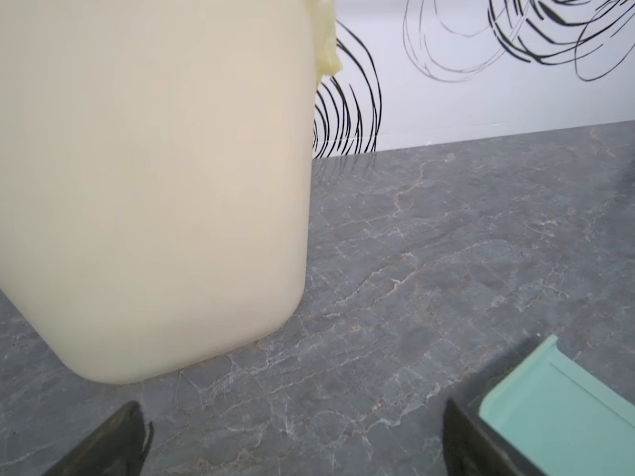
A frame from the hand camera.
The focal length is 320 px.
For the fingertips to meet the mint-green dustpan, what sideways, vertical and forward/back shift is required? -> Right: 177 mm, down: 94 mm and forward: 39 mm
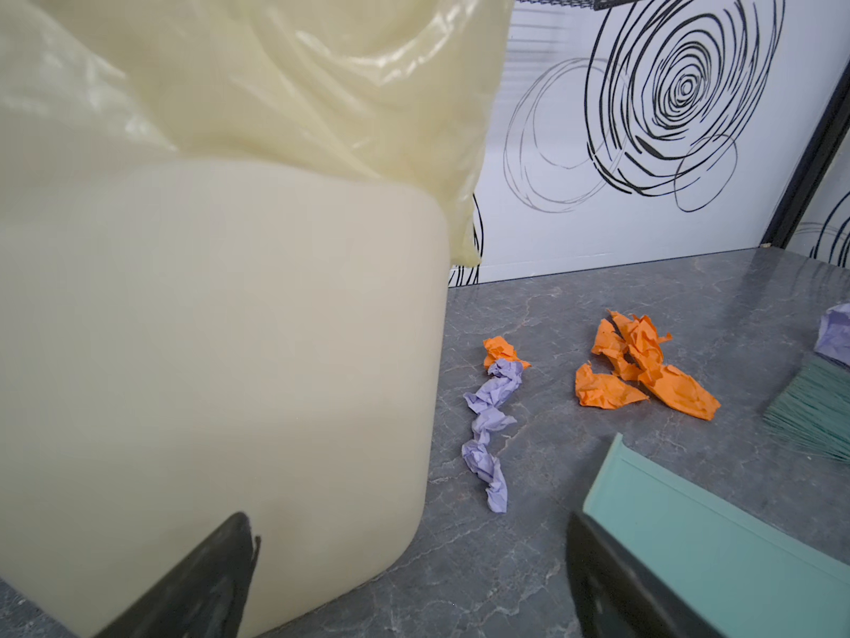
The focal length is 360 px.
For the fingertips to meet the mint dustpan, what sideways, vertical and forward/back shift is required? -> Right: 202 mm, down: 127 mm and forward: 55 mm
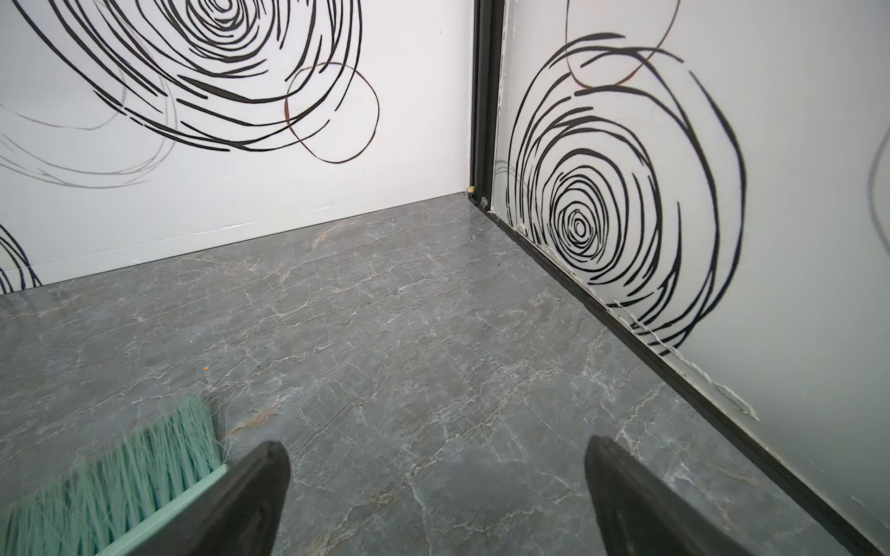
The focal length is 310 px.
For the fingertips to meet the green brush, what sideways, vertical and forward/back shift is required? -> Left: 195 mm, down: 111 mm and forward: 48 mm
